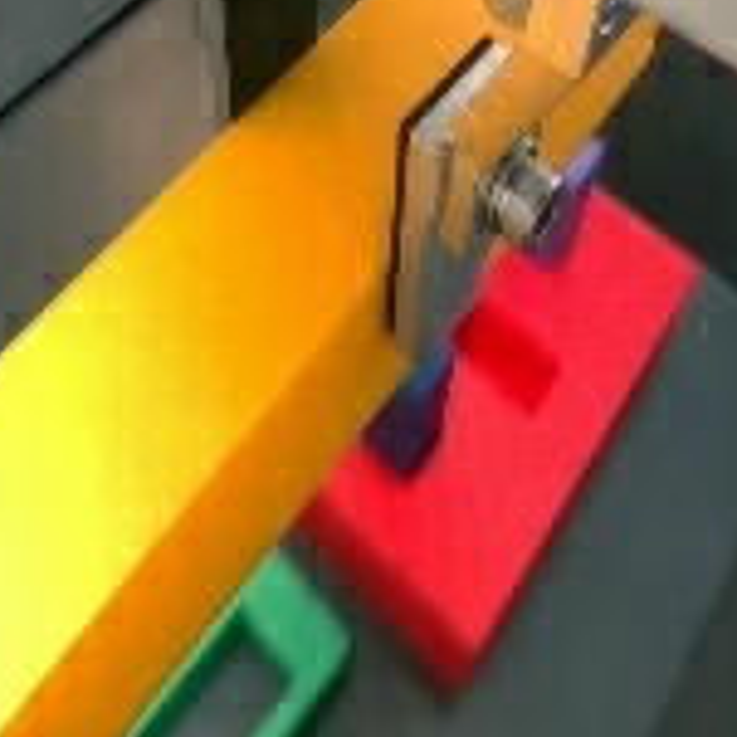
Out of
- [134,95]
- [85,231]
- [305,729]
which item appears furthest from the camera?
[134,95]

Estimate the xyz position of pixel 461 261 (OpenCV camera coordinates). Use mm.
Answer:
(16, -14, 136)

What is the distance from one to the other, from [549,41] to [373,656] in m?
0.33

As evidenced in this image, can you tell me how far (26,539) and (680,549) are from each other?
0.40 metres

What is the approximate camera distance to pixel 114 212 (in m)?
0.53

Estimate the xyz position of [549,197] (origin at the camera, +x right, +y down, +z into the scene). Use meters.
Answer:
(0.027, -0.019, 0.117)

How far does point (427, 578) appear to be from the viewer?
14.43 inches

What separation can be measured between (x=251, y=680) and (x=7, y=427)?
0.29 meters

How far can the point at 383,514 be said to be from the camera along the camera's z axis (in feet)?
1.24

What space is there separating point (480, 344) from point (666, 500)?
12.6cm

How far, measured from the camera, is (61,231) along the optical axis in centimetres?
51.6

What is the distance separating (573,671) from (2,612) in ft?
1.16

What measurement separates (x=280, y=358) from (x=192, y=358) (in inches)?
0.61

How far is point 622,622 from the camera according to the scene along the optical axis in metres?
0.42

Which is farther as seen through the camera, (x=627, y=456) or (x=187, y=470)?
(x=627, y=456)

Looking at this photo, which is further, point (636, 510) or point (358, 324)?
point (636, 510)

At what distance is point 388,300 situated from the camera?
0.15m

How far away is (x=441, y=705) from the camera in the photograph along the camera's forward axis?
39.7 cm

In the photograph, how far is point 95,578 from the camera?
0.11 meters

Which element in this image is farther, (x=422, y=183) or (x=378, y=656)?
(x=378, y=656)

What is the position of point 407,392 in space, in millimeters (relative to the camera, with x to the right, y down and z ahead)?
(17, 8, 349)

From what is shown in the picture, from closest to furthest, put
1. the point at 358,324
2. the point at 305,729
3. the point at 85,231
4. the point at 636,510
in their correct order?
the point at 358,324, the point at 305,729, the point at 636,510, the point at 85,231

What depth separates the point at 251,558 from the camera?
0.15 metres
